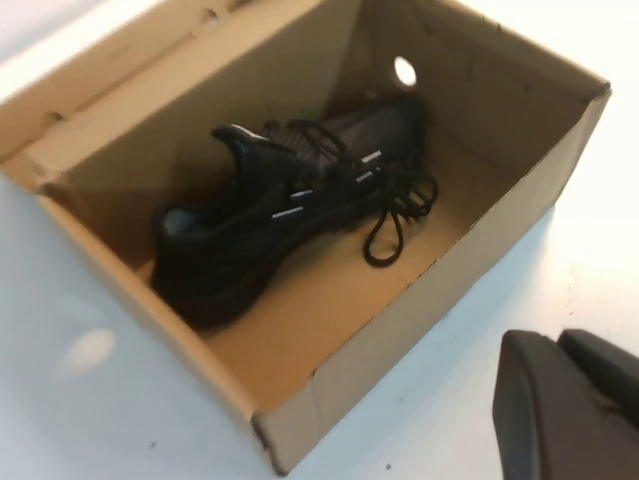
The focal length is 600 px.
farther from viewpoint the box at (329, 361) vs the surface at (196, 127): the surface at (196, 127)
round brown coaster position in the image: not visible
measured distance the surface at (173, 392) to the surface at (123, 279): 13 cm
